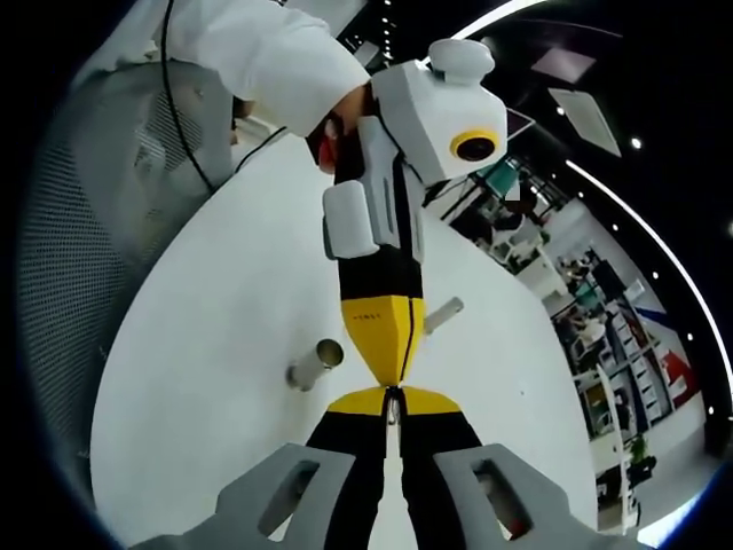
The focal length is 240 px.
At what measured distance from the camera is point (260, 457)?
0.125m

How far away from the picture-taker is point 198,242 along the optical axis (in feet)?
0.637

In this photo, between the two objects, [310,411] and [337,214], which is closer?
[337,214]

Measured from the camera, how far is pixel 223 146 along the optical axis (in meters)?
0.236

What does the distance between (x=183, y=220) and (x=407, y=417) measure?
12.23 inches

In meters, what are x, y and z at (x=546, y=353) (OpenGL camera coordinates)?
(0.524, -0.233, -0.621)

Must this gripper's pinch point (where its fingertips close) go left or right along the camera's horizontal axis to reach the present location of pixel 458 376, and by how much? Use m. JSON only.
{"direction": "right", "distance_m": 0.103}

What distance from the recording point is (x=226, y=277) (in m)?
0.196

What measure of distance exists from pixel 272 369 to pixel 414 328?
0.128 metres

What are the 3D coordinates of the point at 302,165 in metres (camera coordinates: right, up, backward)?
(-0.150, 0.216, -0.404)

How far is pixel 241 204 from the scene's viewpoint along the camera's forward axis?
0.850 feet

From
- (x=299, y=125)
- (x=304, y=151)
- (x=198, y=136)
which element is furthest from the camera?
(x=304, y=151)

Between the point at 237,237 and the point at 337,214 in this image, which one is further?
the point at 237,237

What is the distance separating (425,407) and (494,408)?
12.37 inches

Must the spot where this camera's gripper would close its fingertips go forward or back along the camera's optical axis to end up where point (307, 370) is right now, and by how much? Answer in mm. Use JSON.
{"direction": "forward", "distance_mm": 34}

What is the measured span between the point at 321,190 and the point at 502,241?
2.363 metres

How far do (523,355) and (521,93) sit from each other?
887 mm

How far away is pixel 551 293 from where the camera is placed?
3279 millimetres

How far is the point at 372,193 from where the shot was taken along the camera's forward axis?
3.72 inches

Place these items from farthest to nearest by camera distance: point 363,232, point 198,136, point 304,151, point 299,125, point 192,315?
point 304,151 > point 198,136 > point 192,315 > point 299,125 > point 363,232

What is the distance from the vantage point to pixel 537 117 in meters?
2.887

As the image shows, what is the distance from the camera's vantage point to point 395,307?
102 mm

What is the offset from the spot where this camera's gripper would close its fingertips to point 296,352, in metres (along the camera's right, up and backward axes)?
(-0.081, -0.002, -0.075)

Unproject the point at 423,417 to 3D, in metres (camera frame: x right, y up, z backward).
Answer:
(0.015, -0.050, -0.078)

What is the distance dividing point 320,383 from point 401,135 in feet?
0.648

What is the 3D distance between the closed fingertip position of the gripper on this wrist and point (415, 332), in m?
0.036

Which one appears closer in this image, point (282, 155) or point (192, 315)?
point (192, 315)
